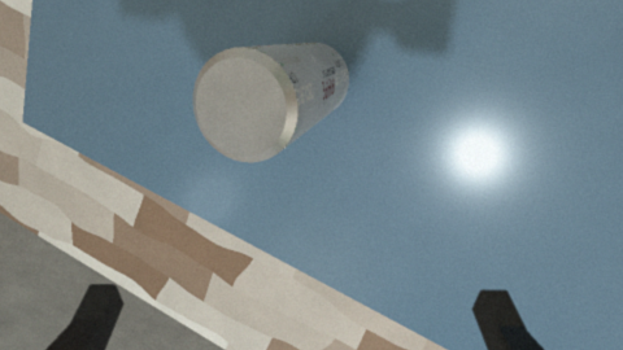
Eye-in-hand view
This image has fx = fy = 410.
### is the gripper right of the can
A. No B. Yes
B

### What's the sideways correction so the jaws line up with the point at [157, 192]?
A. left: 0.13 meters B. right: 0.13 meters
A

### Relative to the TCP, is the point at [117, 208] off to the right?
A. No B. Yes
A

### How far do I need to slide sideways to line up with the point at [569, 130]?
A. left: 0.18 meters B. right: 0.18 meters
B

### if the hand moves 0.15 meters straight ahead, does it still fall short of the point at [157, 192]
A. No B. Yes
B

